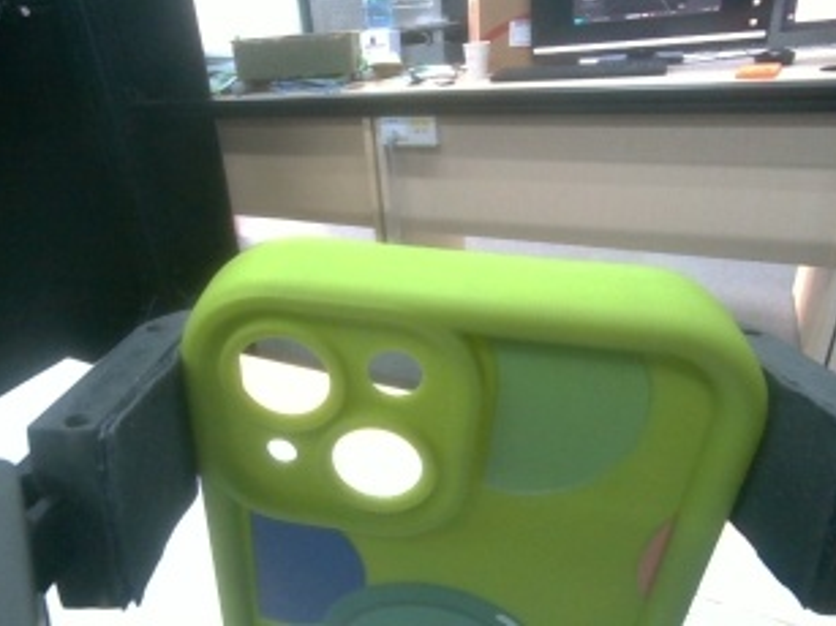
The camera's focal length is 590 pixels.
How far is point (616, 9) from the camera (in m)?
1.626
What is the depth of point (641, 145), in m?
1.439
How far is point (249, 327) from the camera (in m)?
0.081
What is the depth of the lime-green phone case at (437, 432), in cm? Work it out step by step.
Real size ≈ 7.9 cm
Edge pixels: (194, 432), (761, 432)
Apparent size = 761 - 194 = 567 px
Distance from the camera = focal length * real size / apparent size = 590 * 7.9 / 567 = 8.2 cm
